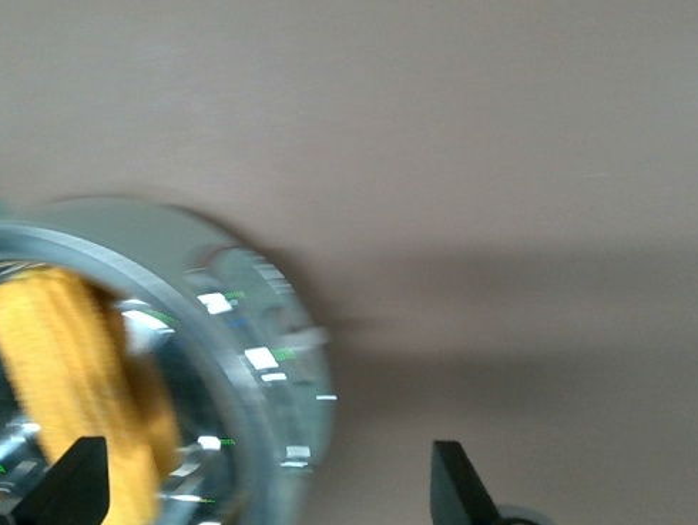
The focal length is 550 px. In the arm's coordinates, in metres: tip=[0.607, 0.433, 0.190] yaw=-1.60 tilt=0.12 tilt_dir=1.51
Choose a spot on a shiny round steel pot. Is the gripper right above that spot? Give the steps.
Shiny round steel pot: at (265, 381)
Going straight down, the gripper lands at: (326, 313)
Gap right in the image ≈ -0.017 m
Gap up in the image ≈ -0.002 m
Image right, in the arm's axes = (cos(yaw), sin(yaw)) = (cos(-1.60), sin(-1.60)) = (-0.029, -1.000)
Image up, in the arm's axes = (-sin(yaw), cos(yaw)) = (1.000, -0.029)
Move = gap right * image right + gap up * image up = -0.017 * (-0.029, -1.000) + (-0.002) * (1.000, -0.029) = (-0.002, 0.017) m
Target = tip + move = (0.607, 0.433) + (-0.002, 0.017) = (0.605, 0.450) m
Length of the move = sqrt((-0.002)^2 + 0.017^2) = 0.017 m
Lined up (within 0.02 m)? 0.017 < 0.02, so yes
